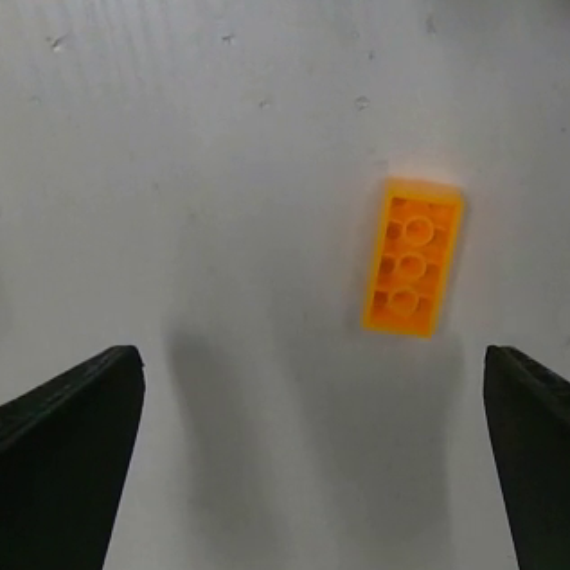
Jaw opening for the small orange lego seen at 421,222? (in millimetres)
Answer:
16 millimetres
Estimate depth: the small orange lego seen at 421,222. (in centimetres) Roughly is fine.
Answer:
15 centimetres
